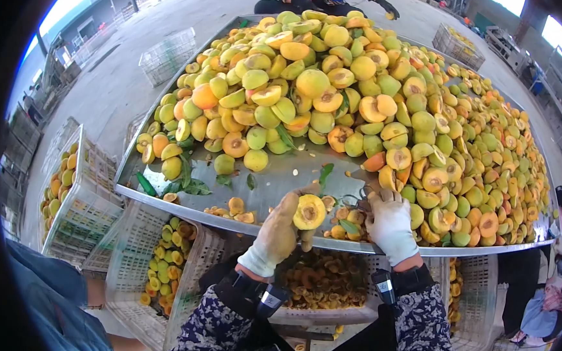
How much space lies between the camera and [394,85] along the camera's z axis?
38.4 cm

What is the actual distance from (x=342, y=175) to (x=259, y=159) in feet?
0.647

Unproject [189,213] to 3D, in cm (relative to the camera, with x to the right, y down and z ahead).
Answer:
(-20.0, 8.0, 39.1)

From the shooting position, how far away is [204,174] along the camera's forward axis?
1.581ft

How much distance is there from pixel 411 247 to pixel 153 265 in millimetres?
946

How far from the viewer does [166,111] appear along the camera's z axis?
513 millimetres

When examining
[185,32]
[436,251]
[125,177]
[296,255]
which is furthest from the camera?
[185,32]

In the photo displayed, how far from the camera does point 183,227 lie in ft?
2.509

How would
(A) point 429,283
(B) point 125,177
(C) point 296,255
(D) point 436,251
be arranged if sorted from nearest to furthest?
(A) point 429,283 < (D) point 436,251 < (B) point 125,177 < (C) point 296,255

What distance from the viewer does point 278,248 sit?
278 mm

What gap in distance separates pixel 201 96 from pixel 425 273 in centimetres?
61.5

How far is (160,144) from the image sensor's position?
1.576 feet

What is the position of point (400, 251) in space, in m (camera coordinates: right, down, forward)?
(0.197, 0.128, 0.270)

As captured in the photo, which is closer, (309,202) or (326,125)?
(309,202)

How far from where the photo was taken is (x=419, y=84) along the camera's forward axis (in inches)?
14.72

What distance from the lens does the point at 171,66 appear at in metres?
1.297

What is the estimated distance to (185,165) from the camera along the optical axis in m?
0.480

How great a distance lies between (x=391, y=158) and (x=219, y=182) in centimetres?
40.6

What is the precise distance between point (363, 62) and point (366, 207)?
0.332 meters

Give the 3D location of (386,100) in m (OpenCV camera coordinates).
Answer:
(0.227, -0.169, 0.370)

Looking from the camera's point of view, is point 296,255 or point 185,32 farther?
point 185,32

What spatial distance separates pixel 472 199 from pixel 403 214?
12.69 inches
